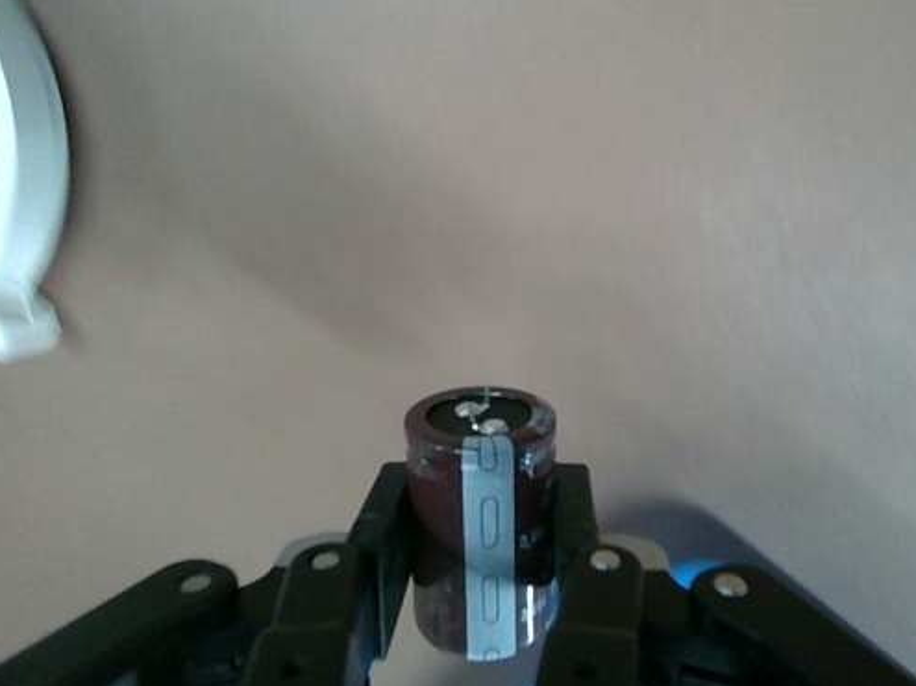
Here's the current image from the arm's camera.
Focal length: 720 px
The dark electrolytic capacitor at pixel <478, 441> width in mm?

24 millimeters

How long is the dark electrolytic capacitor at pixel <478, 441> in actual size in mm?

52 millimeters

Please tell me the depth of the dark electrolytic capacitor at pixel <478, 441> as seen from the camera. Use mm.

129 millimeters

